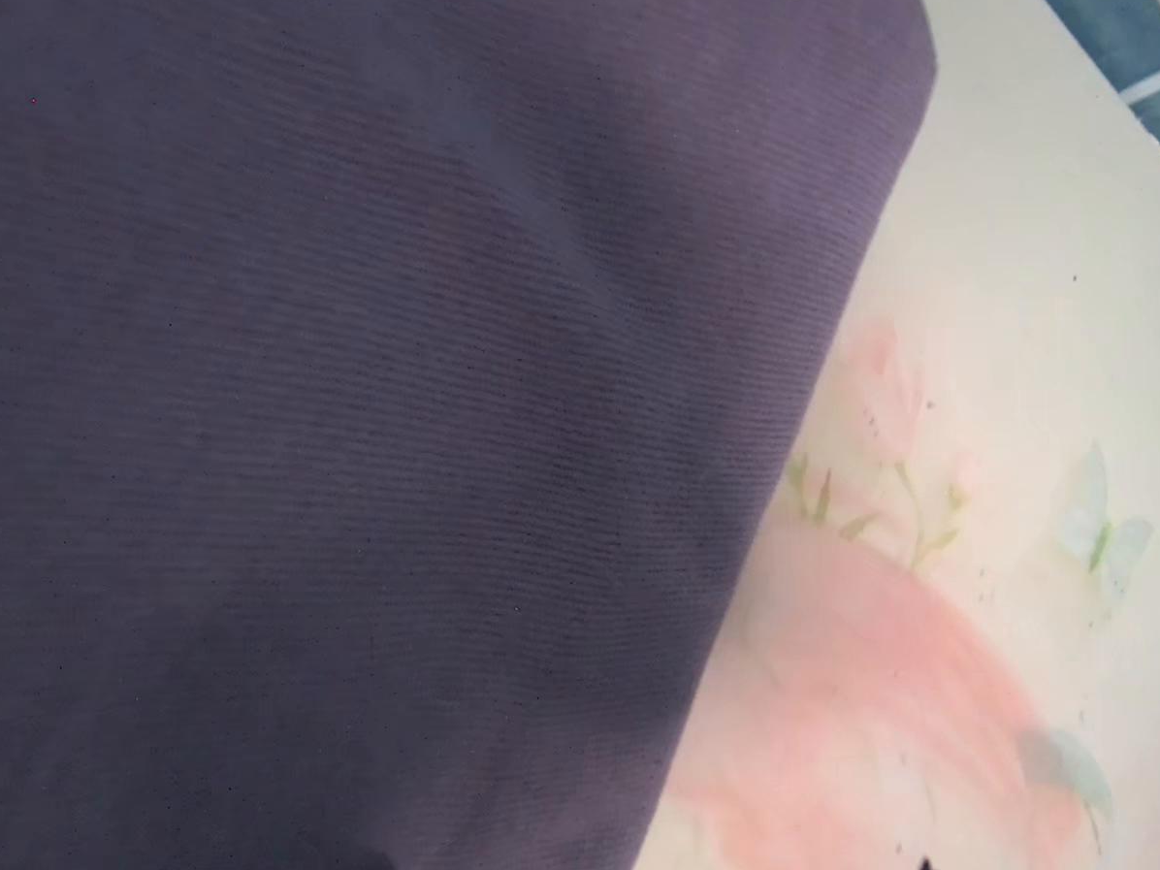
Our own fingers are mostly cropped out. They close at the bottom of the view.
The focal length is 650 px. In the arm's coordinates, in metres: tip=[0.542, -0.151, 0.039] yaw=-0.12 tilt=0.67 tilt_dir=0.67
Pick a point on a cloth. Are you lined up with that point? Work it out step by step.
Cloth: at (305, 242)
Going straight down, the gripper lands at: (611, 814)
Error right in the picture: about -0.045 m
Error up in the picture: about 0.082 m
Picture right, in the arm's axes = (cos(yaw), sin(yaw)) = (cos(-0.12), sin(-0.12)) = (0.993, -0.120)
Picture up, in the arm's axes = (-sin(yaw), cos(yaw)) = (0.120, 0.993)
Move = error right * picture right + error up * picture up = -0.045 * (0.993, -0.120) + 0.082 * (0.120, 0.993) = (-0.035, 0.087) m
Target = tip + move = (0.542, -0.151) + (-0.035, 0.087) = (0.507, -0.064) m
Distance to move = sqrt((-0.035)^2 + 0.087^2) = 0.094 m
Lined up (within 0.02 m)? 0.094 >= 0.02, so no
